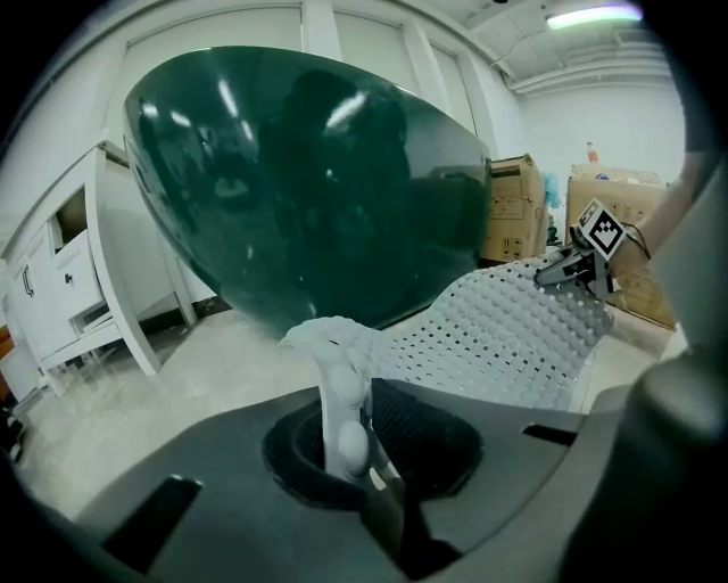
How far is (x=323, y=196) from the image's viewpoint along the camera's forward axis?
24.7cm

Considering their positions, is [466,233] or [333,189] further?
[466,233]

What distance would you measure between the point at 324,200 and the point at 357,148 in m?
0.107

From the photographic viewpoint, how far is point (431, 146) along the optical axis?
0.306 metres

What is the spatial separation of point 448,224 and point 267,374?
602 mm

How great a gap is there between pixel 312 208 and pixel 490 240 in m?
0.852

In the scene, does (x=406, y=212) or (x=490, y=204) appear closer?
(x=406, y=212)

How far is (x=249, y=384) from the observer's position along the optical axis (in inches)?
12.52

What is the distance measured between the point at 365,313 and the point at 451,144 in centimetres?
49.2

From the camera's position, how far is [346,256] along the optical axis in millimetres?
314

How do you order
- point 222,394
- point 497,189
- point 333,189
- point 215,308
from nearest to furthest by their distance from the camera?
point 333,189, point 222,394, point 497,189, point 215,308

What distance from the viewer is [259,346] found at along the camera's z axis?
455 mm

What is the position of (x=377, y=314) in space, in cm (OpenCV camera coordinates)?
(3.2, 5.4, 42.2)

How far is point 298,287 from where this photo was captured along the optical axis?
308mm

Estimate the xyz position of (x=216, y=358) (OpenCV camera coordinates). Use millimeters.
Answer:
(-451, 200, 412)

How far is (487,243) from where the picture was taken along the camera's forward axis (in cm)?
73.2

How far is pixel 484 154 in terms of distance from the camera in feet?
1.384

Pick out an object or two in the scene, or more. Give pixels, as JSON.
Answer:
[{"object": "mat", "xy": [512, 337]}]
